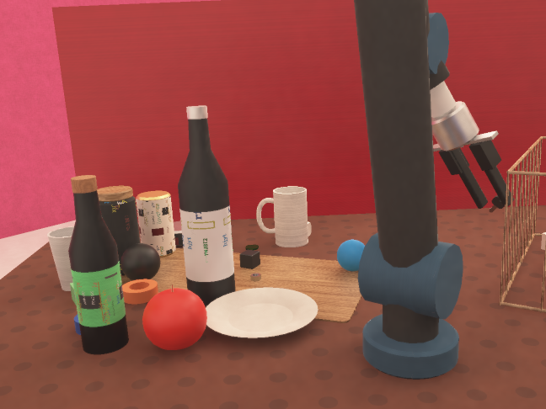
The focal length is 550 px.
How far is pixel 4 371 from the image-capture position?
694mm

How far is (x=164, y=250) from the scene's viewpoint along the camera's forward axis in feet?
3.520

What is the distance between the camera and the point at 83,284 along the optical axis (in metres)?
0.699

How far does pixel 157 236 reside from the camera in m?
1.061

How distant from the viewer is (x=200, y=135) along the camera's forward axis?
2.641 feet

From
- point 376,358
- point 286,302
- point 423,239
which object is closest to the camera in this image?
point 423,239

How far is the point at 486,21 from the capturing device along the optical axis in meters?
1.343

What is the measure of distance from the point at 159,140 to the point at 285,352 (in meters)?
0.854

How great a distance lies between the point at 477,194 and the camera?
35.90 inches

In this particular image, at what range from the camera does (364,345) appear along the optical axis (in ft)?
2.195

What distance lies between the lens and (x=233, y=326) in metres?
0.765

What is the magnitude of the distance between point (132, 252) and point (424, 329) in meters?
0.513

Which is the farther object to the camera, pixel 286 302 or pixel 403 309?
pixel 286 302

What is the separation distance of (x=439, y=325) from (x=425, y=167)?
223 millimetres

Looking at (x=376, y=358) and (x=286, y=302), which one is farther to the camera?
(x=286, y=302)

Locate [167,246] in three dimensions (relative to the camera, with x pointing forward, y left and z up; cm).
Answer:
(107.5, 20.6, -8.2)

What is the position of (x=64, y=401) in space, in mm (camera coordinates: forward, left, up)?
(624, 236, -222)

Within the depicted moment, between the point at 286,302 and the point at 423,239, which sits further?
the point at 286,302

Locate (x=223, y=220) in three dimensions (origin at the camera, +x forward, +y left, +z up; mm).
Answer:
(827, 74, -25)

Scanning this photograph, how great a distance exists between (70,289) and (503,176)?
1101mm

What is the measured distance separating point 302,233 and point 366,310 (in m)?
0.326

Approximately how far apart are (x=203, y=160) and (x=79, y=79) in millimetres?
730

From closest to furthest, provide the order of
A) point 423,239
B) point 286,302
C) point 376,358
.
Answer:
point 423,239
point 376,358
point 286,302
